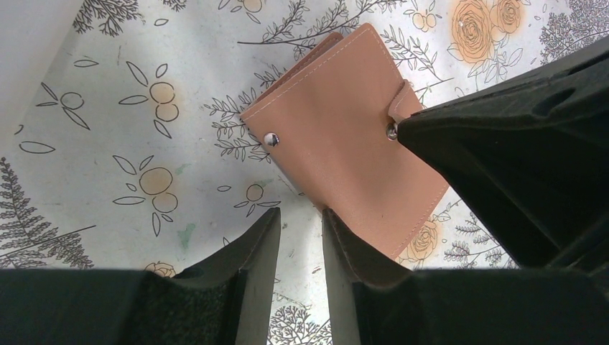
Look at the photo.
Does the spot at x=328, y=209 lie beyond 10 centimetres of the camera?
yes
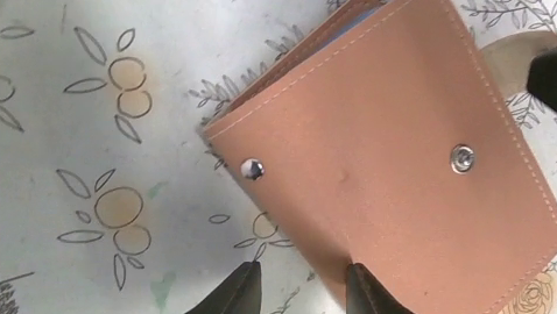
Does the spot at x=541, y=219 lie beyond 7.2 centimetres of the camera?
yes
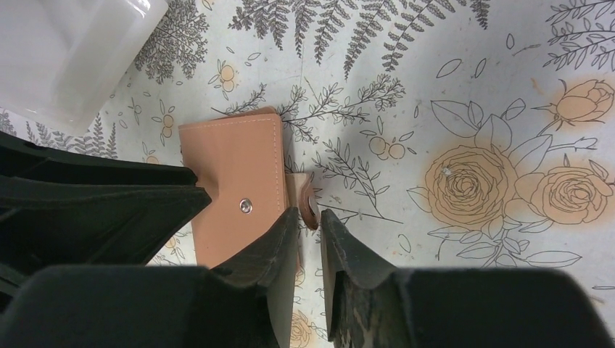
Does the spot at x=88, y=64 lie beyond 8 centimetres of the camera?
yes
